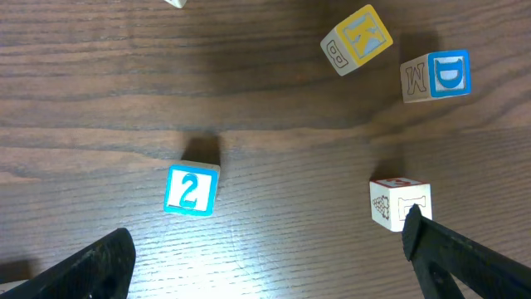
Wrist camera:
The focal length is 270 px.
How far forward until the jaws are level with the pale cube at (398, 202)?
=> 0.077 metres
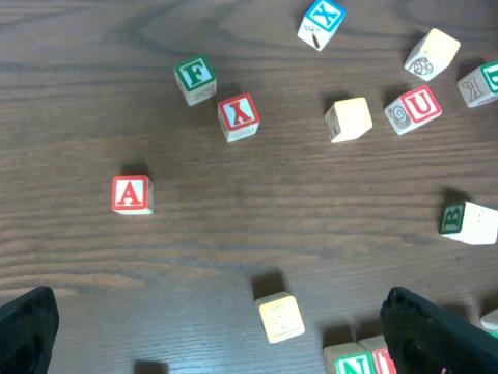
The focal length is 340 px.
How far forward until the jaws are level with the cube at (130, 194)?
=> 0.184 metres
